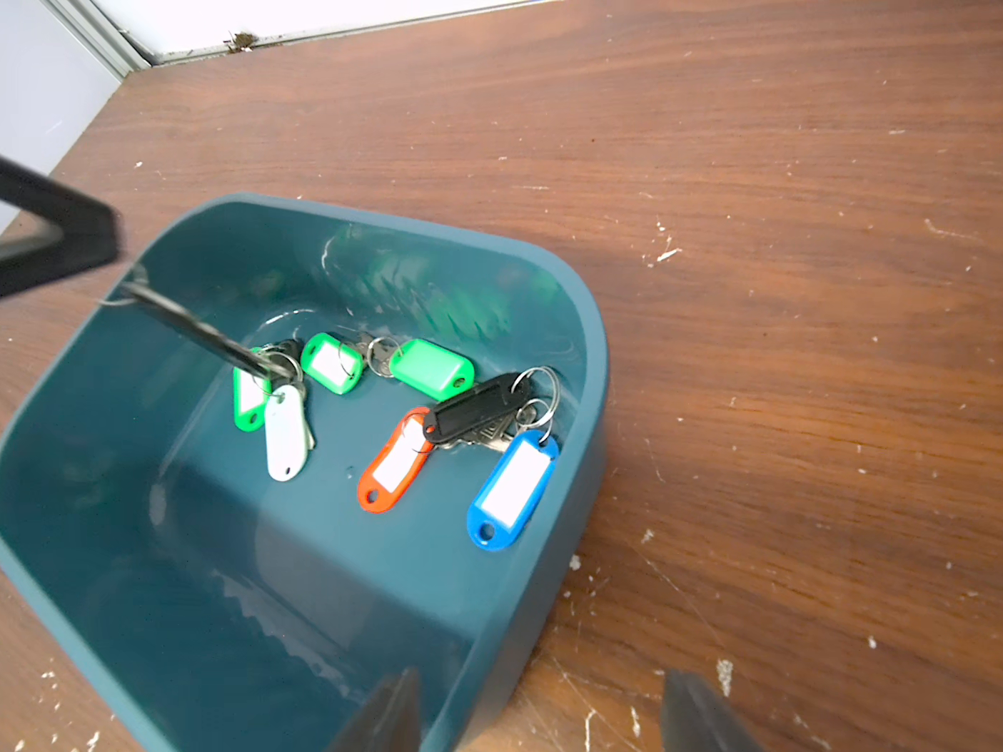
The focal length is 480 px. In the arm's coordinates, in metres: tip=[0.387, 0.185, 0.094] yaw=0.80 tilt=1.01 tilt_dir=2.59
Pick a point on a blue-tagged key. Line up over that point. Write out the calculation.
Blue-tagged key: pixel (505, 504)
Where the gripper would land: (593, 710)
Offset right in the picture ≈ -0.027 m
Offset up in the picture ≈ 0.065 m
Picture right, in the arm's axes = (cos(yaw), sin(yaw)) = (cos(0.80), sin(0.80)) = (0.697, 0.717)
Picture up, in the arm's axes = (-sin(yaw), cos(yaw)) = (-0.717, 0.697)
Move = offset right × picture right + offset up × picture up = -0.027 × (0.697, 0.717) + 0.065 × (-0.717, 0.697) = (-0.065, 0.026) m
Target = tip + move = (0.387, 0.185) + (-0.065, 0.026) = (0.322, 0.211) m
Distance to move = √((-0.065)² + 0.026²) = 0.070 m
Lined up before moving (within 0.02 m)? 0.070 ≥ 0.02, so no
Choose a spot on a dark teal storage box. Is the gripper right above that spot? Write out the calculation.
Dark teal storage box: pixel (234, 601)
Where the gripper would land: (593, 710)
Offset right in the picture ≈ -0.157 m
Offset up in the picture ≈ 0.038 m
Picture right, in the arm's axes = (cos(yaw), sin(yaw)) = (cos(0.80), sin(0.80)) = (0.697, 0.717)
Picture up, in the arm's axes = (-sin(yaw), cos(yaw)) = (-0.717, 0.697)
Move = offset right × picture right + offset up × picture up = -0.157 × (0.697, 0.717) + 0.038 × (-0.717, 0.697) = (-0.137, -0.086) m
Target = tip + move = (0.387, 0.185) + (-0.137, -0.086) = (0.250, 0.099) m
Distance to move = √((-0.137)² + (-0.086)²) = 0.162 m
Lined up (within 0.02 m)? 0.162 ≥ 0.02, so no
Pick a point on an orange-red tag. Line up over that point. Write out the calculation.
Orange-red tag: pixel (391, 474)
Where the gripper would land: (593, 710)
Offset right in the picture ≈ -0.082 m
Offset up in the picture ≈ 0.085 m
Picture right, in the arm's axes = (cos(yaw), sin(yaw)) = (cos(0.80), sin(0.80)) = (0.697, 0.717)
Picture up, in the arm's axes = (-sin(yaw), cos(yaw)) = (-0.717, 0.697)
Move = offset right × picture right + offset up × picture up = -0.082 × (0.697, 0.717) + 0.085 × (-0.717, 0.697) = (-0.118, 0.000) m
Target = tip + move = (0.387, 0.185) + (-0.118, 0.000) = (0.269, 0.185) m
Distance to move = √((-0.118)² + 0.000²) = 0.118 m
Lined up before moving (within 0.02 m)? 0.118 ≥ 0.02, so no
